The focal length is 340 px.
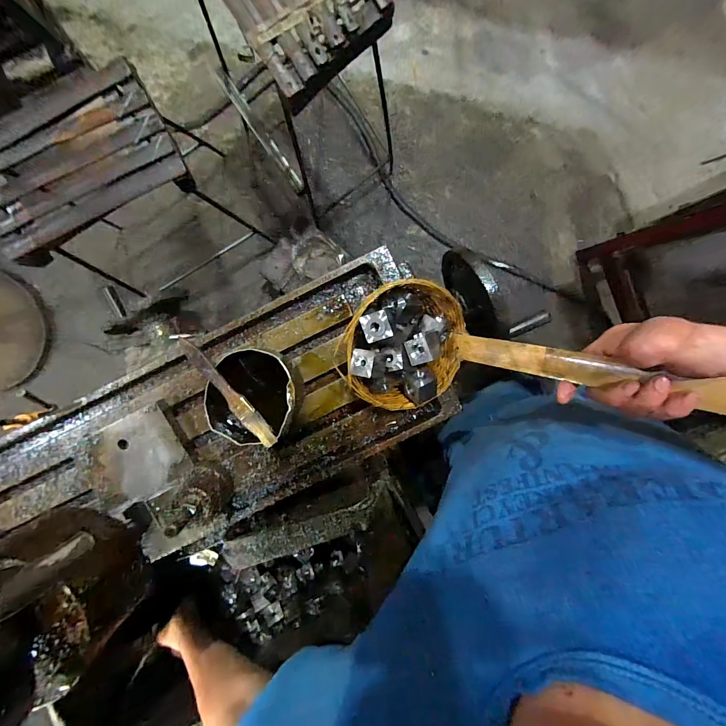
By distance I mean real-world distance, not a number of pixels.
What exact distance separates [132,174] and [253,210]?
67.0 cm

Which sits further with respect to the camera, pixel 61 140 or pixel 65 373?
pixel 65 373

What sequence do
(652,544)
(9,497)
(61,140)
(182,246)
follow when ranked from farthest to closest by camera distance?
(182,246) > (61,140) > (9,497) > (652,544)

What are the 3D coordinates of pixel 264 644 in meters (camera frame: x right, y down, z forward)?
(-0.156, 0.447, 0.535)

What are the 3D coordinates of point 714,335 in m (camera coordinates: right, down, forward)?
(0.243, -0.019, 0.233)

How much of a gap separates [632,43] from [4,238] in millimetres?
1965

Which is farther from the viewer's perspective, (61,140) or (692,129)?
(692,129)

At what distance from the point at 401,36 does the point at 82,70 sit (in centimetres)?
115.3

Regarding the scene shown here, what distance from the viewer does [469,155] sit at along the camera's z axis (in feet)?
4.023

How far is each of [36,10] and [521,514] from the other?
1957mm

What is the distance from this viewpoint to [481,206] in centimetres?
127.3

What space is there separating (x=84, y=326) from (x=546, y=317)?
1574 mm

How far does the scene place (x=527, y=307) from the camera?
4.104 feet

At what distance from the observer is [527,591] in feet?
0.724

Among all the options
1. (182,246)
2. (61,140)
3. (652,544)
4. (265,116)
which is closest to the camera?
(652,544)

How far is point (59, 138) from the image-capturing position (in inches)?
25.97

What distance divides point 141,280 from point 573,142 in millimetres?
1709

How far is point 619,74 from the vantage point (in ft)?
4.071

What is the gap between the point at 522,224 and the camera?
130.6 centimetres

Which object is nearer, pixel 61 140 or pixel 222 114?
pixel 61 140

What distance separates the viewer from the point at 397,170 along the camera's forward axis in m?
1.251

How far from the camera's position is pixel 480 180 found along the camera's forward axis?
4.116ft

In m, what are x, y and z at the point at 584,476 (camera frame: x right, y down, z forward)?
(0.184, 0.094, 0.278)
